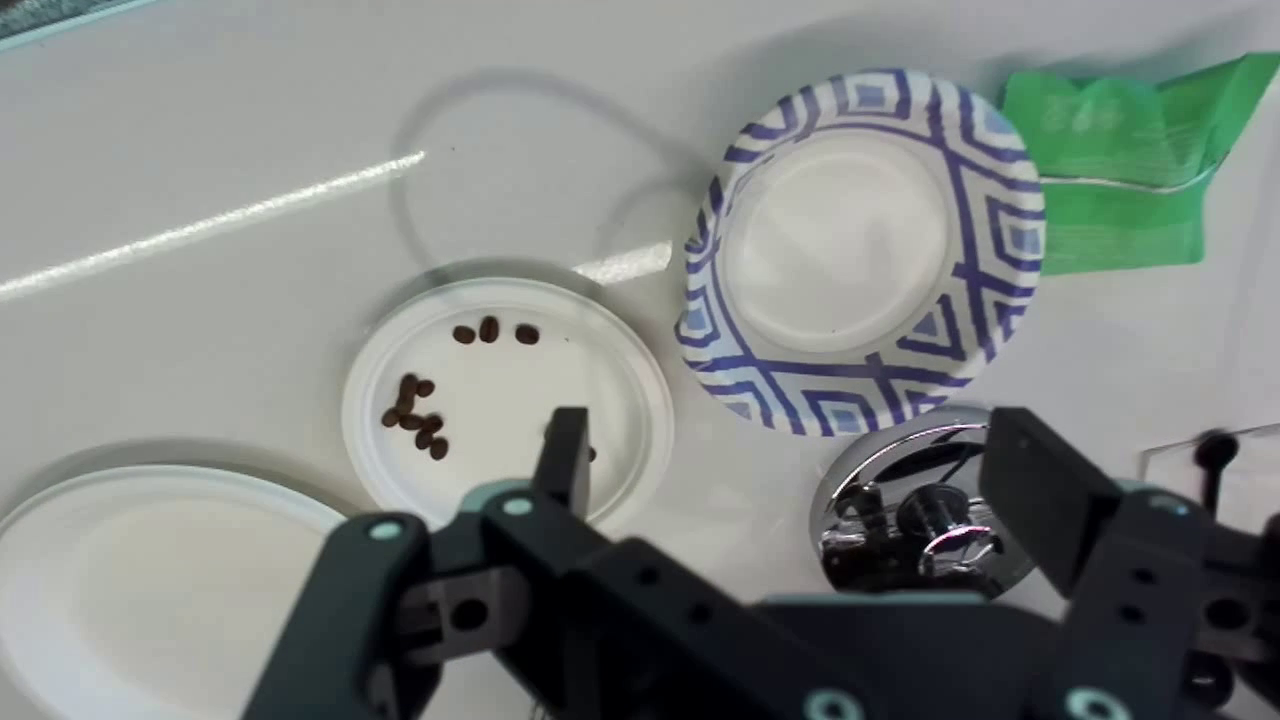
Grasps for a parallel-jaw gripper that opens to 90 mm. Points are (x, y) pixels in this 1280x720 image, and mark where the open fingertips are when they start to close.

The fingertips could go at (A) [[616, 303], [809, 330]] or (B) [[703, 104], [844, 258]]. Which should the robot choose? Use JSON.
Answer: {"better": "B", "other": "slips"}

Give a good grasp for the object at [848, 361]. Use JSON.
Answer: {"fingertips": [[814, 273], [938, 64]]}

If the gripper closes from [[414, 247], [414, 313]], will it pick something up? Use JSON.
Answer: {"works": false, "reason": "finger_hits_object"}

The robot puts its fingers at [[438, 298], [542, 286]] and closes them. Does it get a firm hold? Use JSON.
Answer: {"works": false, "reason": "too_narrow"}

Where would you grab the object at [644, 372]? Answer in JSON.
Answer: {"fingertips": [[325, 366], [412, 382]]}

